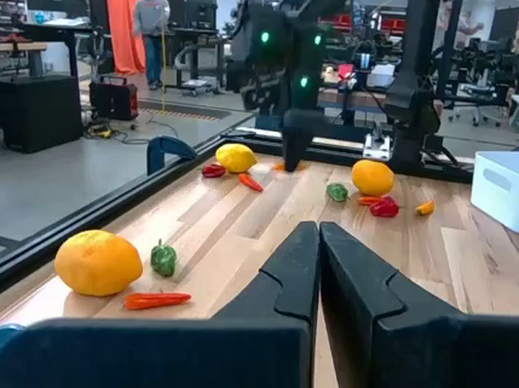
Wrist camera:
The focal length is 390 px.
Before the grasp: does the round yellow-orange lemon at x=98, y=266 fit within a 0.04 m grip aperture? nope
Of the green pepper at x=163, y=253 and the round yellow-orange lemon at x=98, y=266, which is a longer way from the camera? the green pepper
